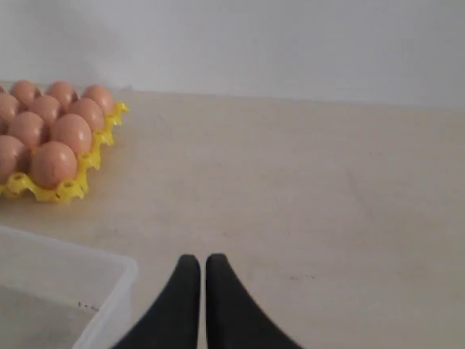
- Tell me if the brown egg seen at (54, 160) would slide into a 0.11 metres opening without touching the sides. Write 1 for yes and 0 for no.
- 1
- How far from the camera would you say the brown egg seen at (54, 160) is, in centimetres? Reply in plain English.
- The camera is separated from the brown egg seen at (54, 160) by 39.2 centimetres.
